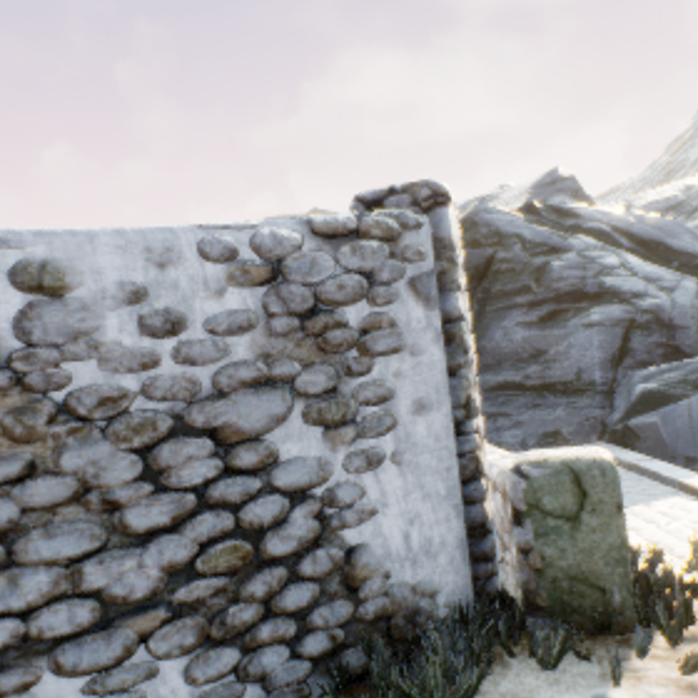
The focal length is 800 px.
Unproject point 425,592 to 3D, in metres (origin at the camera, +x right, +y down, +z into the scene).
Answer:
(0.49, 1.64, 5.39)

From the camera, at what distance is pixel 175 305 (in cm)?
448

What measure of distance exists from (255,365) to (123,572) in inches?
54.8

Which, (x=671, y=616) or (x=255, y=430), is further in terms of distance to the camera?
(x=671, y=616)

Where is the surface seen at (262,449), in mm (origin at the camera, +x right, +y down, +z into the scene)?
(-528, 610, 4742)

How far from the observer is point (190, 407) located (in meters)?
4.48

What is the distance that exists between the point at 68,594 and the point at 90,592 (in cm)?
12

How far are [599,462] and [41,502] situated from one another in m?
3.58

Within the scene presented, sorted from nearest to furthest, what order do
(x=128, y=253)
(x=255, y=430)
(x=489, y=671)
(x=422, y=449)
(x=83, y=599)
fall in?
(x=83, y=599) < (x=128, y=253) < (x=255, y=430) < (x=489, y=671) < (x=422, y=449)

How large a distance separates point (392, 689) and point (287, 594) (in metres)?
0.81

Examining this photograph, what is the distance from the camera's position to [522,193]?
76.4ft

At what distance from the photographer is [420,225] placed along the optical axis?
5.58 meters

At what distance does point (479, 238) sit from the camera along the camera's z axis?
53.3 feet

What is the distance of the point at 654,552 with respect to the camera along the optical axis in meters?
6.88

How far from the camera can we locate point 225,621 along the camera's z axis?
451cm

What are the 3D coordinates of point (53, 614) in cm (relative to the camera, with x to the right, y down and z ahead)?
(-151, 135, 394)

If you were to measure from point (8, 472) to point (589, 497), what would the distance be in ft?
12.0

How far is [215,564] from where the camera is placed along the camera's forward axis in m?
4.50

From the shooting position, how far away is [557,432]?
44.6 feet

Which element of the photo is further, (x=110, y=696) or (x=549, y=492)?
(x=549, y=492)

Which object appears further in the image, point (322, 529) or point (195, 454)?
point (322, 529)

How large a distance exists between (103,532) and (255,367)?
129 centimetres

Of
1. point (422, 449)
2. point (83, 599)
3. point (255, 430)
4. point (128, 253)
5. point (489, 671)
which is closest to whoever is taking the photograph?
point (83, 599)
